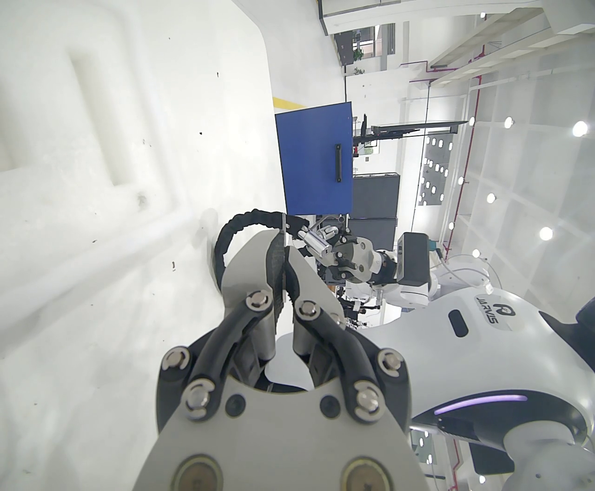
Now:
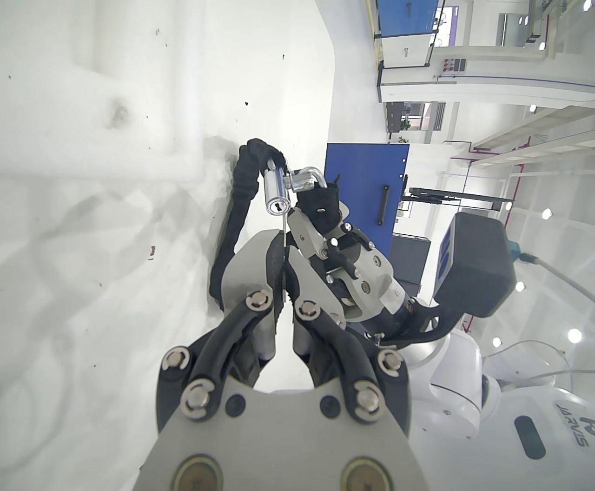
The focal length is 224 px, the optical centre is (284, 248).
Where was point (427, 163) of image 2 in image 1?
[387, 92]
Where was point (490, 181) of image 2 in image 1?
[451, 99]
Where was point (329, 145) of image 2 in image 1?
[277, 116]
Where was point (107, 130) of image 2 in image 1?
[141, 213]
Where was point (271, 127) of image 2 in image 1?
[223, 140]
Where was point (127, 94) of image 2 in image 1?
[142, 188]
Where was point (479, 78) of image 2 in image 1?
out of view
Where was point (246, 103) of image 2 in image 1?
[201, 133]
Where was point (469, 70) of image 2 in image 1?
out of view
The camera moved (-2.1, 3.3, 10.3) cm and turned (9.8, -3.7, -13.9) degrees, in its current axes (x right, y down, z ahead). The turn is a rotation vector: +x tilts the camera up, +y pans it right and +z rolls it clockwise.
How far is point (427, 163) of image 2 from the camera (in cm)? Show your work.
Same point in image 1: (387, 92)
Lens distortion: too large to triangulate
Depth ≈ 630.7 cm
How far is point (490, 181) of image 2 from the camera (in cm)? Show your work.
Same point in image 1: (451, 99)
Lens distortion: too large to triangulate
Depth ≈ 587.7 cm
